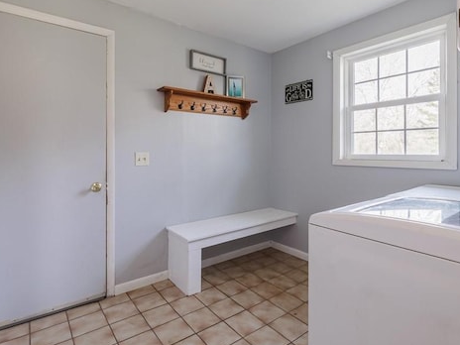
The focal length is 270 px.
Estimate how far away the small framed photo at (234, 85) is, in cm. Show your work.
Opposite edges: (235, 75), (235, 97)
Actual size ≈ 23.9 cm
Apparent size = 97 - 75 = 22 px
Distance from the camera = focal length × actual size / apparent size = 270 × 23.9 / 22 = 293.3 cm
